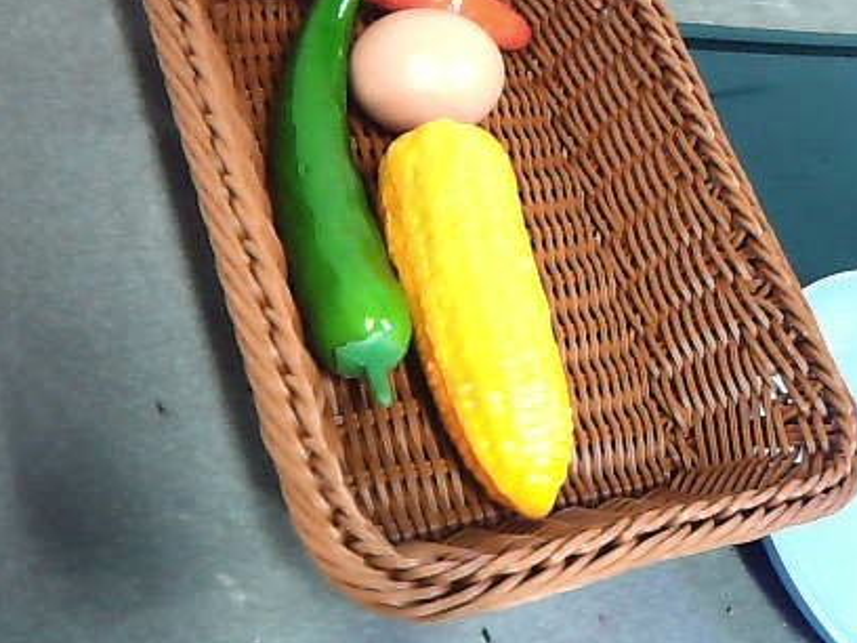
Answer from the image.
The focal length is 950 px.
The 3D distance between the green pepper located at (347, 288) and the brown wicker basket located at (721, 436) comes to 14.7 cm.
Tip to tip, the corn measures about 13.5 cm.
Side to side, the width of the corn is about 4.3 cm.
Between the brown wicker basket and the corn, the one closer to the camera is the corn.
